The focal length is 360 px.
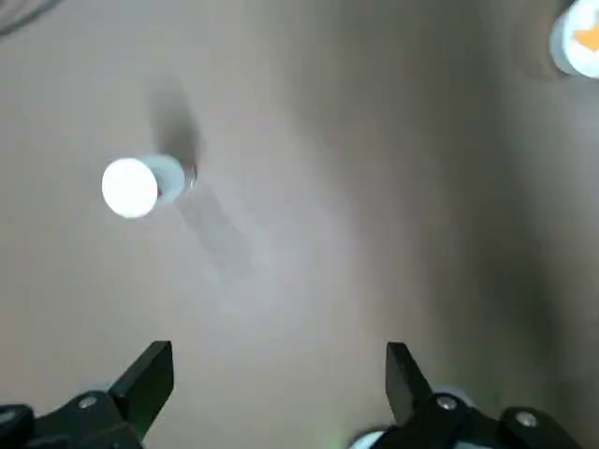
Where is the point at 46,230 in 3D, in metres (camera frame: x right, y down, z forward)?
(-0.401, 0.001, 0.566)

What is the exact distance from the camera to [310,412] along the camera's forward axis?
0.670 m

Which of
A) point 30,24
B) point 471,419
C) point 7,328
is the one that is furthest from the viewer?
point 7,328

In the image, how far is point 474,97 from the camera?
55.4 cm

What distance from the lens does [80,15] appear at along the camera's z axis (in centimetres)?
50.3

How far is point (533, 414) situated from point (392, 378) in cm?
5.0

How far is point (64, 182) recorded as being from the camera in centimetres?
55.2

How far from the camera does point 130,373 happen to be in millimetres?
114

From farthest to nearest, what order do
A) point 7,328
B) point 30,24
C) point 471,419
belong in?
point 7,328 → point 30,24 → point 471,419

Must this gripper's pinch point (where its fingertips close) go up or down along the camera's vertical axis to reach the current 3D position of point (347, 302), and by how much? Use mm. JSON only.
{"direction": "down", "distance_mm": 74}

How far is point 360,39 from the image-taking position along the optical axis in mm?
528

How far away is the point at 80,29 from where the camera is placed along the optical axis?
507 mm

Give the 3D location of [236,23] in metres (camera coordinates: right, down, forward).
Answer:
(-0.093, -0.294, 0.515)

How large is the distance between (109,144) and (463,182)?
0.554 meters

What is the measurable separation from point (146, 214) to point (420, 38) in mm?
494

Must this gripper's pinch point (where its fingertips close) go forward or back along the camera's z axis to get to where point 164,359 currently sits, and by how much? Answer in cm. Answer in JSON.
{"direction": "back", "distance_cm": 2.2}

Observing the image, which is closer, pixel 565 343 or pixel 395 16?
pixel 395 16

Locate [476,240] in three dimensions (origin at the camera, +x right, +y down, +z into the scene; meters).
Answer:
(0.295, 0.019, 0.608)

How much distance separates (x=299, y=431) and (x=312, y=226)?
395mm

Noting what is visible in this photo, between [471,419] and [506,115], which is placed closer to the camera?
[471,419]

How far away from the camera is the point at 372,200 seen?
0.584m

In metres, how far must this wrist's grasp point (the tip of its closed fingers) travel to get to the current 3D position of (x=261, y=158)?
0.438

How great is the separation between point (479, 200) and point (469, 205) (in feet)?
0.060

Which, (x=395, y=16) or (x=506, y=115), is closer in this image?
(x=395, y=16)

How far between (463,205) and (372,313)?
237 mm

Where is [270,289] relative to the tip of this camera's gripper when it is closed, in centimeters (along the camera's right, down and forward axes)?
(-4.2, 5.0, 45.3)

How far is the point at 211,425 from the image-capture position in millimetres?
664
